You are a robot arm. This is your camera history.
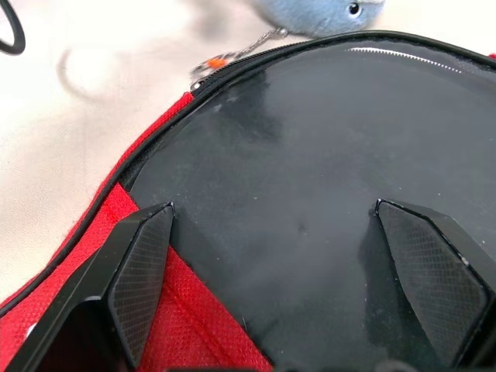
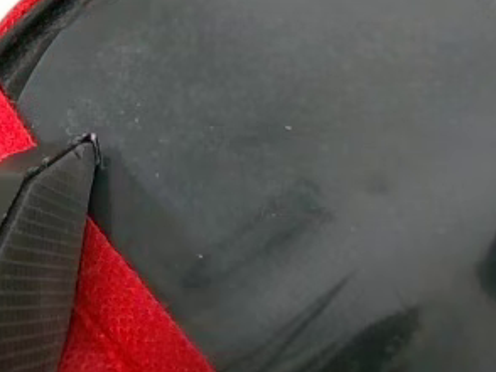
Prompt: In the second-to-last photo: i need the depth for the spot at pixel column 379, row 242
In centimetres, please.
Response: 10.0 cm

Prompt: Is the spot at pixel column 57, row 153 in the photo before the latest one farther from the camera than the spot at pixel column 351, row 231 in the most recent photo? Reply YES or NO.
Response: YES

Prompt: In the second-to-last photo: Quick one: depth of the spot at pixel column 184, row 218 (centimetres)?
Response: 10.5 cm

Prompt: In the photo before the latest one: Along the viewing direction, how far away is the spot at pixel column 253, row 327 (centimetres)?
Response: 8.6 cm

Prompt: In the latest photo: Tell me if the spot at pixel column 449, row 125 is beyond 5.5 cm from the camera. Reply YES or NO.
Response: YES

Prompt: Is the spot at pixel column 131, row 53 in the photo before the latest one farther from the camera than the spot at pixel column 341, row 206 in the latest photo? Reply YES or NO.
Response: YES

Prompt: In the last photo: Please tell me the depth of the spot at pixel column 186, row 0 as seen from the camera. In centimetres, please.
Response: 11.5 cm

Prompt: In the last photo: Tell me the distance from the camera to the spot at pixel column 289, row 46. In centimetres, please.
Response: 11.2 cm

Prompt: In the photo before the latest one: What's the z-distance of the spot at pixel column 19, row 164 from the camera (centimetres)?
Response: 13.0 cm

